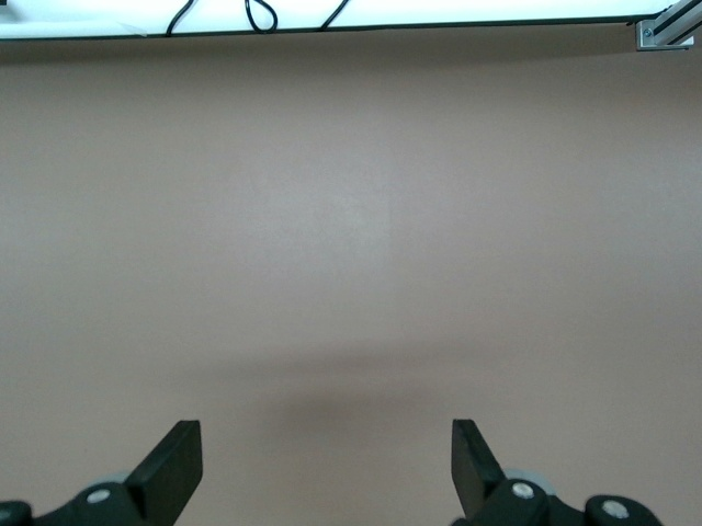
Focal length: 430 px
Which is the more distant of the point at (x=409, y=354) and the point at (x=616, y=505)?
[A] the point at (x=409, y=354)
[B] the point at (x=616, y=505)
-> [A]
Determine the distance from the point at (x=652, y=36) to the point at (x=289, y=332).
[A] 238.2 cm
[B] 69.3 cm
[C] 128.5 cm
[D] 37.4 cm
-> [B]
camera to the point at (x=289, y=332) distance pls
[A] 61.5 cm
[B] 18.3 cm
[C] 27.4 cm
[D] 41.0 cm
-> [A]
Report the point-to-point distance between the point at (x=616, y=505) and the point at (x=296, y=368).
[A] 28.5 cm
[B] 54.8 cm
-> [B]
the depth at the point at (x=19, y=298)?
[A] 130.4 cm
[B] 60.5 cm
-> [B]
